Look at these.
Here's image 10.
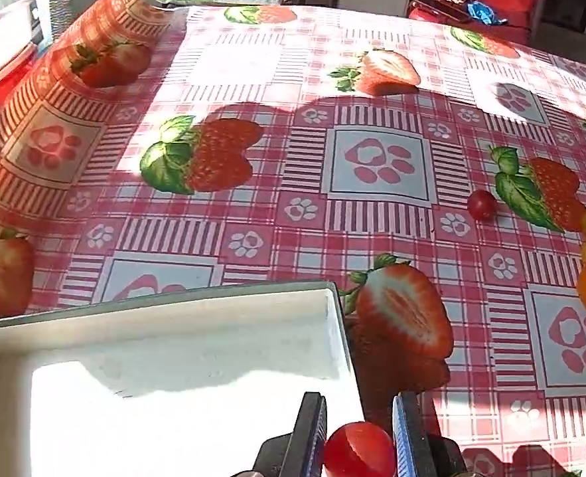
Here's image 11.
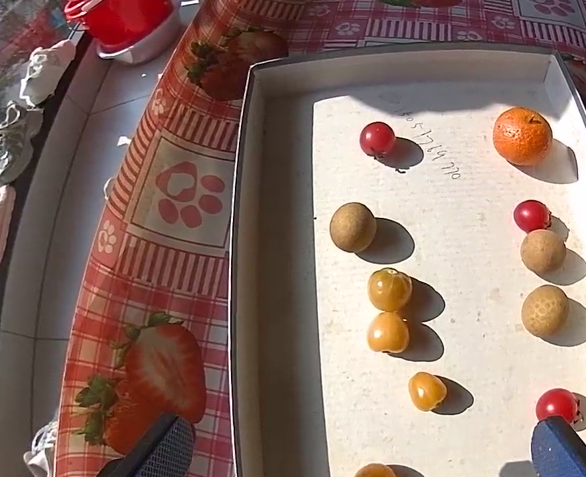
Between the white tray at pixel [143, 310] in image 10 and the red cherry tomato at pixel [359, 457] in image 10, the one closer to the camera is the red cherry tomato.
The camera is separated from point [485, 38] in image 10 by 403 millimetres.
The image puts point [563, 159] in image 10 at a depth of 289 millimetres.
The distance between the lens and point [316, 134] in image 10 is 293 millimetres.
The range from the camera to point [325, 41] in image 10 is 377 millimetres.
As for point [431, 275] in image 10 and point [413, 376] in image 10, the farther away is point [431, 275] in image 10.
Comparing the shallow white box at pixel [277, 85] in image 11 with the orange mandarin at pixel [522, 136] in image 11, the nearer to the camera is the orange mandarin.
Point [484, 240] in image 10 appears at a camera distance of 238 millimetres.
